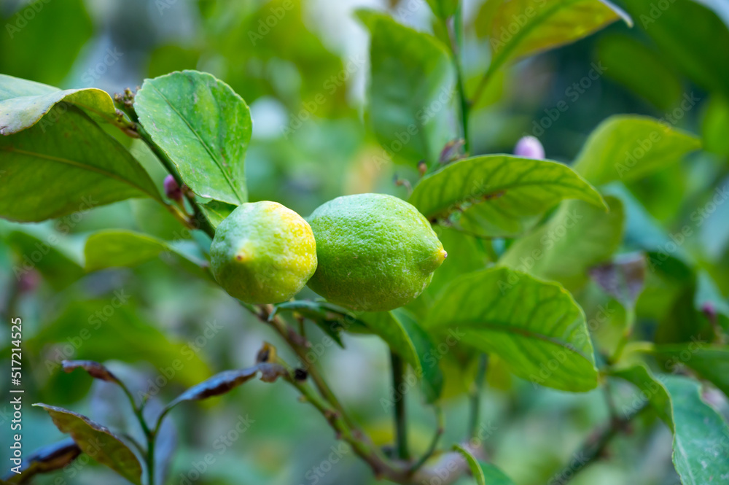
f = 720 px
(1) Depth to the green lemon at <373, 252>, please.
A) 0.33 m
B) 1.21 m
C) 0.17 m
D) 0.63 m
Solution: A) 0.33 m
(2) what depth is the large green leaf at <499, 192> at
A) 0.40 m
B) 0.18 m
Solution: A) 0.40 m
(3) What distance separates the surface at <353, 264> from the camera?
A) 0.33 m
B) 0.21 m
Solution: A) 0.33 m
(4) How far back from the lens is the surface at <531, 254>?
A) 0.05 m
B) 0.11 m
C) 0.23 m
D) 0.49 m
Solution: D) 0.49 m
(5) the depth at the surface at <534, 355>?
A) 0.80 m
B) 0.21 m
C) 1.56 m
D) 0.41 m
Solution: D) 0.41 m
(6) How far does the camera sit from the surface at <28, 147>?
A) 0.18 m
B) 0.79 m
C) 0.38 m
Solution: C) 0.38 m
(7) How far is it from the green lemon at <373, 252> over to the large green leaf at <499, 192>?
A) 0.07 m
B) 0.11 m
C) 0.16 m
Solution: B) 0.11 m
